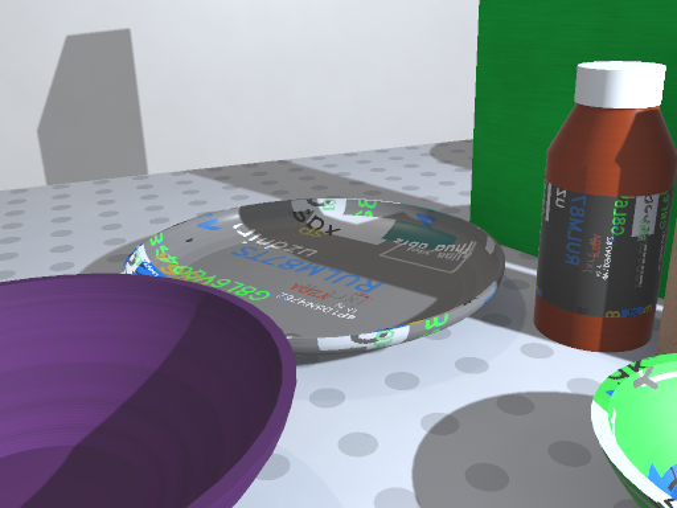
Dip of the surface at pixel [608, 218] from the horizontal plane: 90 degrees
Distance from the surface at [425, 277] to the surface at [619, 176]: 11.0 centimetres
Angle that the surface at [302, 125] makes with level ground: 90 degrees
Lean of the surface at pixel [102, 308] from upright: 32 degrees
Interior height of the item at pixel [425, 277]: 1.5 centimetres
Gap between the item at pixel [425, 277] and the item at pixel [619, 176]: 1.4 centimetres
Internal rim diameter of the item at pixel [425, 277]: 17.0 centimetres
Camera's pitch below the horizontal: 21 degrees
